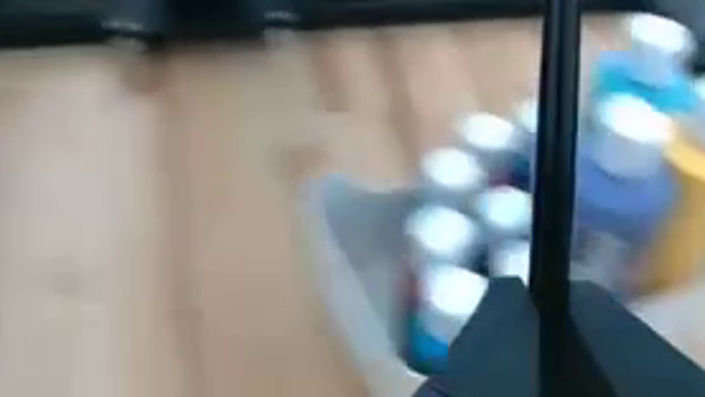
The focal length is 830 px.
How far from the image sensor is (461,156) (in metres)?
0.396

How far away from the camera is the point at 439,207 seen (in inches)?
15.29

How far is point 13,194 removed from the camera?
522 mm

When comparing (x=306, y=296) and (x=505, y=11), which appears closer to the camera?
(x=306, y=296)

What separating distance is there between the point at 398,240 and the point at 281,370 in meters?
0.092

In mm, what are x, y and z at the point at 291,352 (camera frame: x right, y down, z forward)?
(-30, 81, 441)

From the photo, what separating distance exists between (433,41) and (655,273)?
335 mm

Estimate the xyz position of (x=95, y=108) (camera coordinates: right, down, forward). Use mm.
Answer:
(-167, -59, 583)

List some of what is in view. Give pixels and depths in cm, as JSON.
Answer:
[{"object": "brush", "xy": [563, 72], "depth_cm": 10.0}]

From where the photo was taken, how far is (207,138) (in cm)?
56.3

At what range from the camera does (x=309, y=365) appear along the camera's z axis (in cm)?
43.6

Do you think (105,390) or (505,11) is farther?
(505,11)

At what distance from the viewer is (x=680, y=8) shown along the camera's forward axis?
0.667 m

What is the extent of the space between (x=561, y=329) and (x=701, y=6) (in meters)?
0.670

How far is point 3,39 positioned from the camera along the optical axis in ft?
2.037

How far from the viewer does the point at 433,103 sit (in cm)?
59.6

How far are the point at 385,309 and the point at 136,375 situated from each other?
128 millimetres

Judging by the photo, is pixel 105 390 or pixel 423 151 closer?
pixel 105 390
